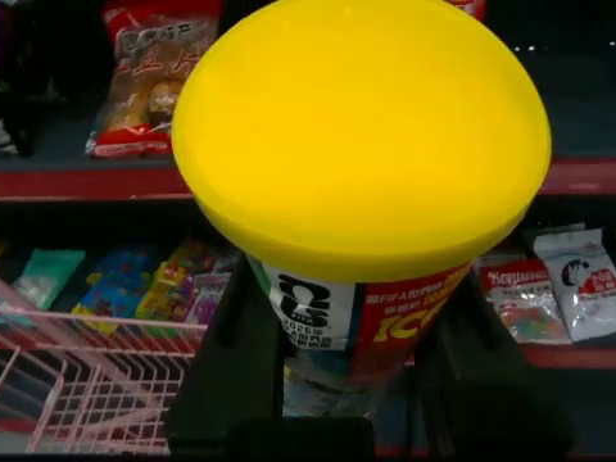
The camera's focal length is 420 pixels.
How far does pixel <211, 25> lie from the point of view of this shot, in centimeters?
60.7 centimeters
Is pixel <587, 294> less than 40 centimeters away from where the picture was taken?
No
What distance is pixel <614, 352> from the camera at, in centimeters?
74.5 centimeters
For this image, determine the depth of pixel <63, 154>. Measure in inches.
23.9 inches
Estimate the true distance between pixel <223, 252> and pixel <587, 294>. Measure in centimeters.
76.3 centimeters
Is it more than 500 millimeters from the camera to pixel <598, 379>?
Yes
